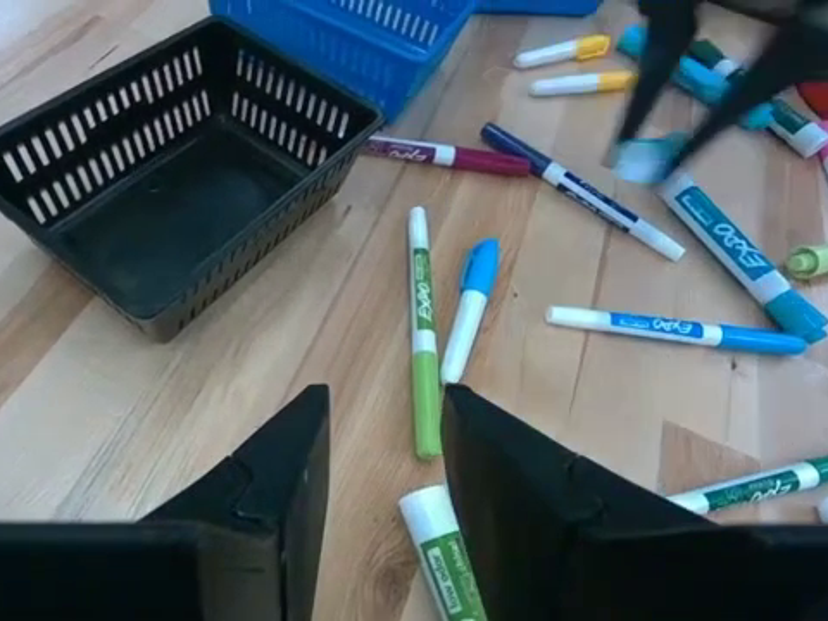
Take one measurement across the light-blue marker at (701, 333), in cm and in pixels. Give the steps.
Actual span ≈ 13.5 cm
Edge pixels: (547, 315), (805, 346)
Span in pixels = √((805 - 547)² + (346 - 315)²) = 260 px
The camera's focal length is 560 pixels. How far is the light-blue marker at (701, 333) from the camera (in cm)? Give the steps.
Depth = focal length · actual span / span in pixels = 560 · 13.5 / 260 = 29.1 cm
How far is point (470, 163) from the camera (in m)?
0.33
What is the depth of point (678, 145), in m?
0.23
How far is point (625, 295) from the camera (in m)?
0.30
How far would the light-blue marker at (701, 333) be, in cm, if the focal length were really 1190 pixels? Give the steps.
Depth = focal length · actual span / span in pixels = 1190 · 13.5 / 260 = 61.8 cm
